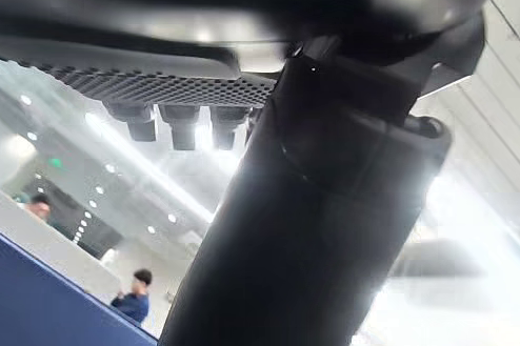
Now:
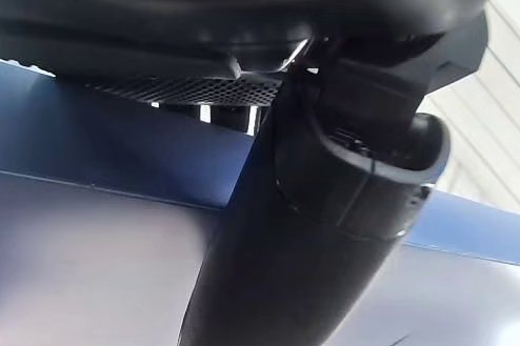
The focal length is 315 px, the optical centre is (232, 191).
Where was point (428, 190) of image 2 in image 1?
on the gripper
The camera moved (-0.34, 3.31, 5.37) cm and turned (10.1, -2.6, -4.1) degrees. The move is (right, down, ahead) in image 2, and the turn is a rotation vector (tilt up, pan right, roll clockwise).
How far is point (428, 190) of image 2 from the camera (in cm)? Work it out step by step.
Match in image 1: it moves with the camera, so can't triangulate
Depth ≈ 4.7 cm
